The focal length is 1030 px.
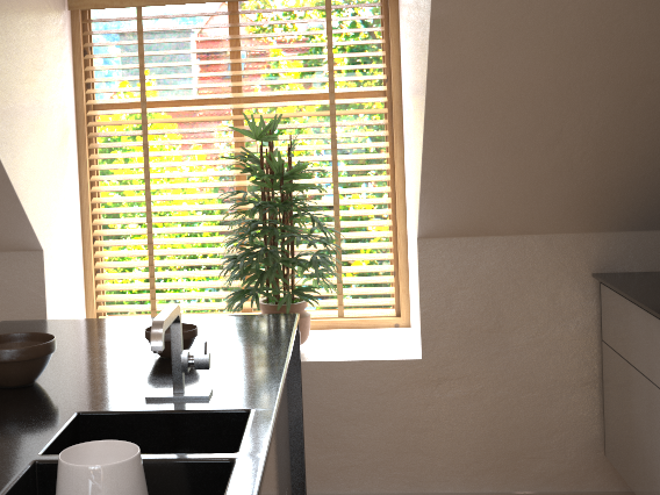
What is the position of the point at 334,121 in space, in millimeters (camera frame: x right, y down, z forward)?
(18, -545, 4444)

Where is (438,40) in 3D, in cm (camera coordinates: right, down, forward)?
(32, -61, 305)

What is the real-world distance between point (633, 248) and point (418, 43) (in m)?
1.19

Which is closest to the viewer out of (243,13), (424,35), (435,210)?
(424,35)

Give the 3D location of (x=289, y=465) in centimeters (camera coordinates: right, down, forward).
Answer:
(-13, 70, 339)

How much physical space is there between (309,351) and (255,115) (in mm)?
1061

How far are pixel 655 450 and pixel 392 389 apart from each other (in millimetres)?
1029

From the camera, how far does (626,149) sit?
139 inches

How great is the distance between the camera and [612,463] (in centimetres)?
389

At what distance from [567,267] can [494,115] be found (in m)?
0.86

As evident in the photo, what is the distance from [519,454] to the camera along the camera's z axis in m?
4.05

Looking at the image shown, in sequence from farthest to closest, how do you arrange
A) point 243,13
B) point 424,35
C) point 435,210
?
point 243,13 > point 435,210 > point 424,35

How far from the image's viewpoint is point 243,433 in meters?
2.10

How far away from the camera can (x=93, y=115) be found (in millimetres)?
4445

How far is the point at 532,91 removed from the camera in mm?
3258

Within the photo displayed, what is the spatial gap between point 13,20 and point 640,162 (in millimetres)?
2271

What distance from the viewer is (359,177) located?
451 centimetres

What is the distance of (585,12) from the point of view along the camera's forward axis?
297 centimetres

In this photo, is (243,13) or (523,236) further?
(243,13)

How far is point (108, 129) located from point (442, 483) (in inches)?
82.1

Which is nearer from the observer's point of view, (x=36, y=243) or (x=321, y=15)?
(x=36, y=243)

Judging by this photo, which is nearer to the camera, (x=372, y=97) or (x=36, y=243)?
(x=36, y=243)

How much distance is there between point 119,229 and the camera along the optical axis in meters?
4.55
